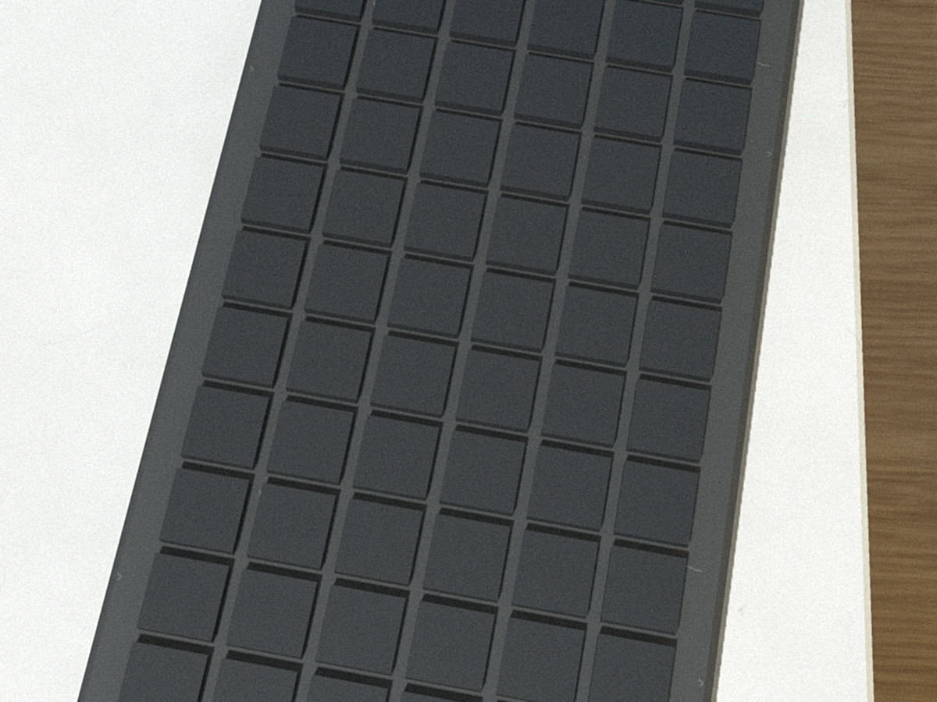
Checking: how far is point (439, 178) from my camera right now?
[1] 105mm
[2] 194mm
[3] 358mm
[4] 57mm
[3] 358mm
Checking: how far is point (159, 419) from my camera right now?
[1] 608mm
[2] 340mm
[2] 340mm
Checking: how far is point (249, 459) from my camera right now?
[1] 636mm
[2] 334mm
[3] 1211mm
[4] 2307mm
[2] 334mm
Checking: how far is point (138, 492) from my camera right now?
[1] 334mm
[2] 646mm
[1] 334mm
